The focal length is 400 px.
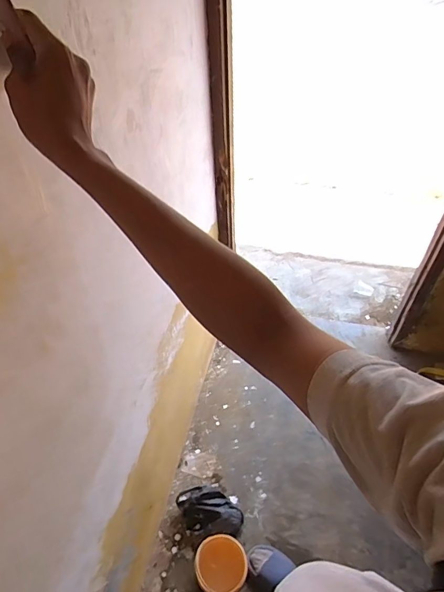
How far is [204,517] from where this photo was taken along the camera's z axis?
1.463 meters

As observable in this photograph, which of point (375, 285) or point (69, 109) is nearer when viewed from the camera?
point (69, 109)

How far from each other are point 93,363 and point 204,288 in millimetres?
471

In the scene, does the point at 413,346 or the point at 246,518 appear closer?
the point at 246,518

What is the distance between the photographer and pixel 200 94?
112.2 cm

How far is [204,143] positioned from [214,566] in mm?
1342

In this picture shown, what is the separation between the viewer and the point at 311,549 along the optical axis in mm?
1514

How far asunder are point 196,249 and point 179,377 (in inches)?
53.86

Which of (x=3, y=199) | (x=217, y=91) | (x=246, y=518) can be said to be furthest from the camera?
(x=246, y=518)

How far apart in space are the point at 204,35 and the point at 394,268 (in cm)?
190.5

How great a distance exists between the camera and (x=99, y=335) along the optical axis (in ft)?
2.592

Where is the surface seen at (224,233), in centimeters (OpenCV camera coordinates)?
(1.0, -25.2, 162.2)

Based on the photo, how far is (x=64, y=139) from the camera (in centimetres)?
37.1

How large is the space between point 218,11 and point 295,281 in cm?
141.9

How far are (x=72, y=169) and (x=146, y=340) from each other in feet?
2.333

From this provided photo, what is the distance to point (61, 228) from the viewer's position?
23.73 inches

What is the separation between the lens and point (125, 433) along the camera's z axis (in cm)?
100.2

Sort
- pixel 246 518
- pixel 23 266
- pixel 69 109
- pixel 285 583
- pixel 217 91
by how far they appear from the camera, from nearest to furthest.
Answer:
pixel 69 109 < pixel 23 266 < pixel 285 583 < pixel 217 91 < pixel 246 518

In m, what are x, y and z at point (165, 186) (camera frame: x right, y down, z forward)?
(-0.137, -0.265, 0.963)

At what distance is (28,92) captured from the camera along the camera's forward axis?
35.8 centimetres

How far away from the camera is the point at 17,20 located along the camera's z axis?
0.349 m

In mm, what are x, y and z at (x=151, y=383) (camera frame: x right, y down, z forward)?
(-202, 250, 1144)

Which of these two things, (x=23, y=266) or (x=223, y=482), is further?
(x=223, y=482)
